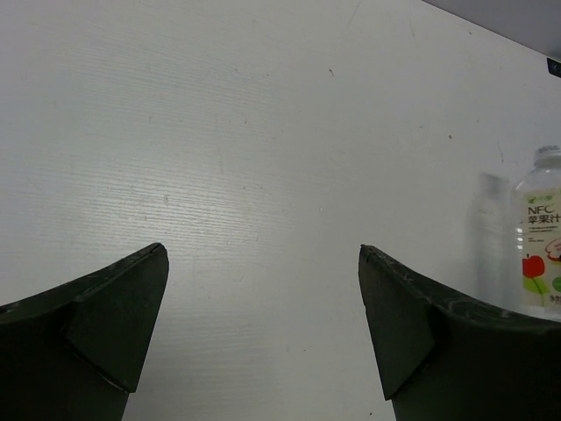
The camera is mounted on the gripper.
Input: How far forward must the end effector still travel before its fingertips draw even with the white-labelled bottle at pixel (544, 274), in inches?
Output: Approx. 4.1 inches
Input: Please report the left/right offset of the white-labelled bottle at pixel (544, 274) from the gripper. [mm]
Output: Right 301 millimetres
